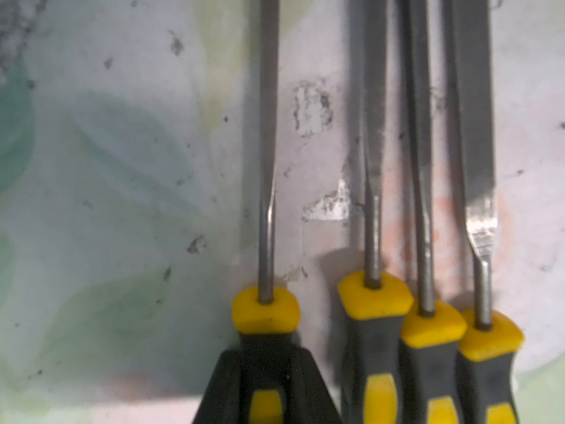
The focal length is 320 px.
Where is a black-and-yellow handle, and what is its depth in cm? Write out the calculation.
Position in the image: (489, 347)
Opposite edges: (457, 373), (510, 376)
Size in the image = √((510 - 457)² + (376 - 373)²) = 53 px
Physical size ≈ 1.4 cm
Depth = focal length × physical size / size in the image = 320 × 1.4 / 53 = 8.5 cm
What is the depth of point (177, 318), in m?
0.087
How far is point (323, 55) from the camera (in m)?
0.069
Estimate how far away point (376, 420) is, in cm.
8.2
